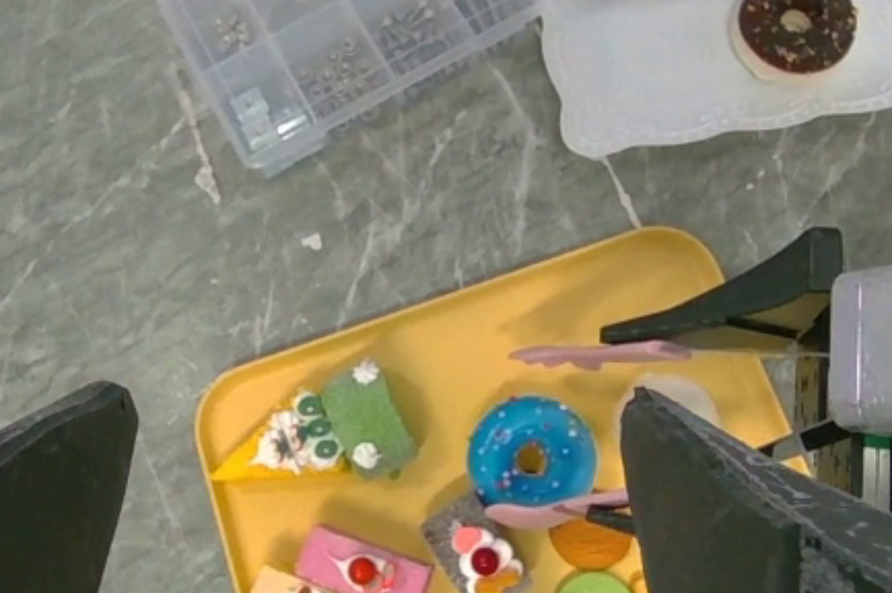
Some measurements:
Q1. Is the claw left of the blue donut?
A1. yes

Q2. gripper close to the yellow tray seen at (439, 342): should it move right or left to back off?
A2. left

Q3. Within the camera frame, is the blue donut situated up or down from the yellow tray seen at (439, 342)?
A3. down

